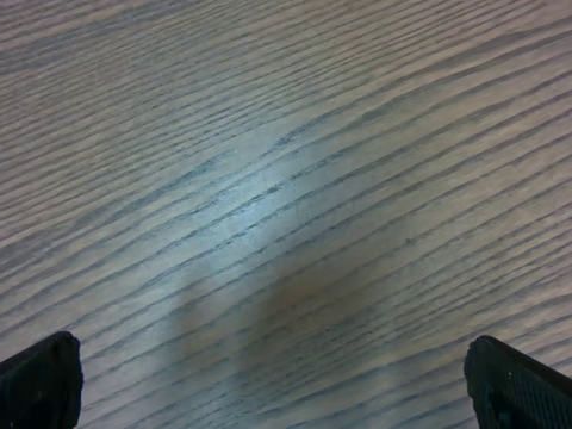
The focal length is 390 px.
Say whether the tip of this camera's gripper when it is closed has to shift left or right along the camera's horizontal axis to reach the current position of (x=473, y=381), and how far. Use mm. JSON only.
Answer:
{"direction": "right", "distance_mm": 46}

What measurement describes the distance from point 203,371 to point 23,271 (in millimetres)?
99

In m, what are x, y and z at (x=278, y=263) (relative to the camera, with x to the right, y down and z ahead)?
(-0.004, 0.023, 0.184)

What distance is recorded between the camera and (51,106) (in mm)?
191

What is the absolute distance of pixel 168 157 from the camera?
0.188m

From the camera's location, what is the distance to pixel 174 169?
188mm

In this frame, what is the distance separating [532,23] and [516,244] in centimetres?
11.3

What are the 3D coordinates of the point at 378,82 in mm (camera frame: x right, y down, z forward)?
(46, -66, 192)

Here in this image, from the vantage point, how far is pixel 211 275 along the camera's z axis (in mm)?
184

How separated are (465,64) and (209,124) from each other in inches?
5.18

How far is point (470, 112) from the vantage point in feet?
0.627

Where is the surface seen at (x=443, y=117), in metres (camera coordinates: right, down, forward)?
(0.078, -0.048, 0.191)

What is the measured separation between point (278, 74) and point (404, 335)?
0.140 m

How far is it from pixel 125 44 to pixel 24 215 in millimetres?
98

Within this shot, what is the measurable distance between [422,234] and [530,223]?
5.3 centimetres

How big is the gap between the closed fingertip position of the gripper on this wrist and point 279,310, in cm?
8.8

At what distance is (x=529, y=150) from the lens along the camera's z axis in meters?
0.189

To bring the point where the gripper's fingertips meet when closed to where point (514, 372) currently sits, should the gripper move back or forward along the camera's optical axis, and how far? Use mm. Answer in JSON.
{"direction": "back", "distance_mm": 18}

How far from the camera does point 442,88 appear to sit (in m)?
0.192

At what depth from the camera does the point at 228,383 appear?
17.9 centimetres

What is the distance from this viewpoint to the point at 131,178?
188 millimetres

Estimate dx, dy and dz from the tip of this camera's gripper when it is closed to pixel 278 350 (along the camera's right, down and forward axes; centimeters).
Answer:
(-0.3, 2.9, 8.6)
